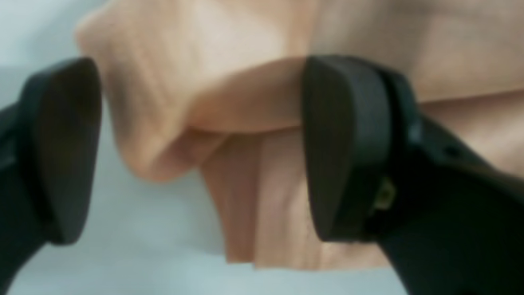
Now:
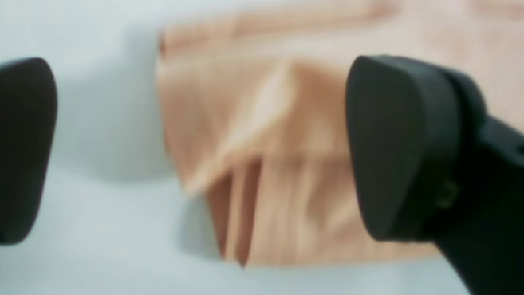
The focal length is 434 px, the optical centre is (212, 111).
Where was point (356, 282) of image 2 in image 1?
hidden
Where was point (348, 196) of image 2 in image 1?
hidden
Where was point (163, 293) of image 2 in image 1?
[211, 270]
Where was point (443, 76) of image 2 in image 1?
on the gripper
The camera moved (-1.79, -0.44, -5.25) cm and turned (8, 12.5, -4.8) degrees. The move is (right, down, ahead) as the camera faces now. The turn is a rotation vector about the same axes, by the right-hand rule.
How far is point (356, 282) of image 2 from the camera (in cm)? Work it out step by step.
Same point in image 1: hidden, so can't triangulate
Depth: about 19.5 cm
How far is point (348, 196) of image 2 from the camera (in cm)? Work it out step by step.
Same point in image 1: hidden, so can't triangulate
Depth: about 18.6 cm
